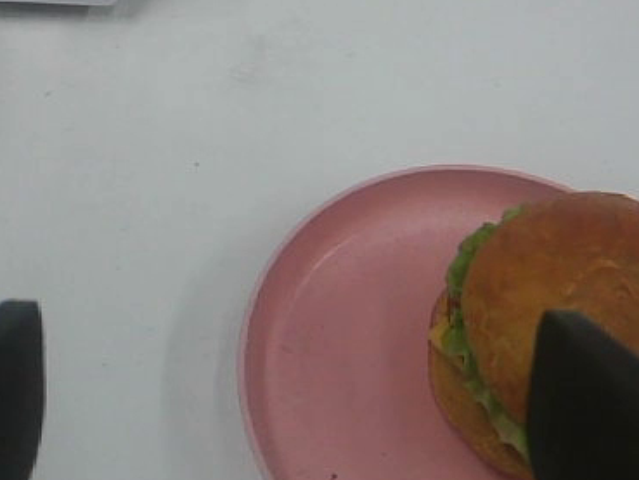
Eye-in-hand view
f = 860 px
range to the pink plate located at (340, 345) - 39.7 cm
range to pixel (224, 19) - 51.9 cm
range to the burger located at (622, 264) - 31.0 cm
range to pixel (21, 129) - 46.4 cm
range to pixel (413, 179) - 42.7 cm
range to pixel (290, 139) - 46.5 cm
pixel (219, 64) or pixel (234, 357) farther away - pixel (219, 64)
